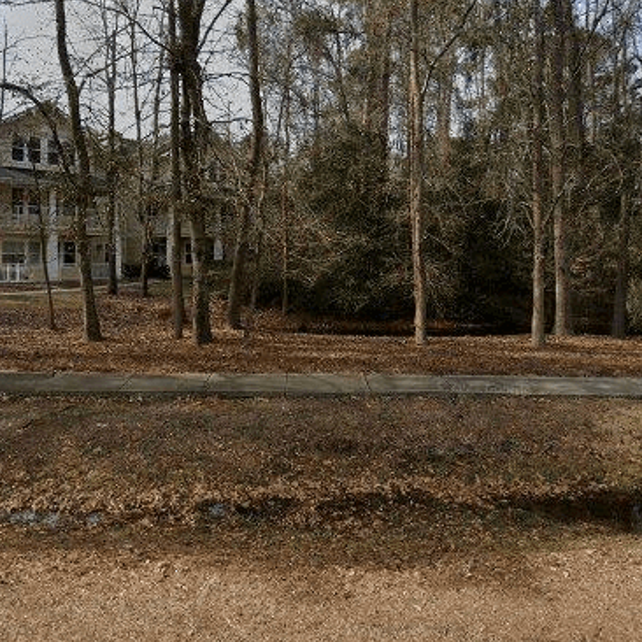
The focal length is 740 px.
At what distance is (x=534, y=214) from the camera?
48.0 feet

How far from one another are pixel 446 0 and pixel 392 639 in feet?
46.1

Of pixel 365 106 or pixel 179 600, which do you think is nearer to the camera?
pixel 179 600

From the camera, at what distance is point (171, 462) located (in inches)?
298

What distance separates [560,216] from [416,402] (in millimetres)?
6838

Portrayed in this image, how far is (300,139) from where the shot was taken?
21.2m

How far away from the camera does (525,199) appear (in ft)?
53.9

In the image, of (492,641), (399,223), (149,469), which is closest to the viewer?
(492,641)

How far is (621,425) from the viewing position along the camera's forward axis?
8984 mm

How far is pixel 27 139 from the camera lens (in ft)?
62.7

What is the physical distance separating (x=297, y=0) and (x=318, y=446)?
31.0 feet

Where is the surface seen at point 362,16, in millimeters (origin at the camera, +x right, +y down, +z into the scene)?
(1221, -8978, 21025)

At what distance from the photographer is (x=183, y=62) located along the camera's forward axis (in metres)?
11.4

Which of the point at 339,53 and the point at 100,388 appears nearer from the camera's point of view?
the point at 100,388

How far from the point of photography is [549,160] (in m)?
15.3

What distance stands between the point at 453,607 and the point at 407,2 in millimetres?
13060

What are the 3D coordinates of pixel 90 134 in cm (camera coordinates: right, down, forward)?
(-477, -388, 1476)

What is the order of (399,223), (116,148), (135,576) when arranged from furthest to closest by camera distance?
(399,223) > (116,148) > (135,576)

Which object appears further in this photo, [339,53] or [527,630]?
[339,53]

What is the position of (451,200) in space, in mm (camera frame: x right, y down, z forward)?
(3345, -3118, 18865)

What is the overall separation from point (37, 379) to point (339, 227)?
11699 mm

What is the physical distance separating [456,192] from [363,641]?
15.8 meters

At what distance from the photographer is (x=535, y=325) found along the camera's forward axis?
14.7 meters
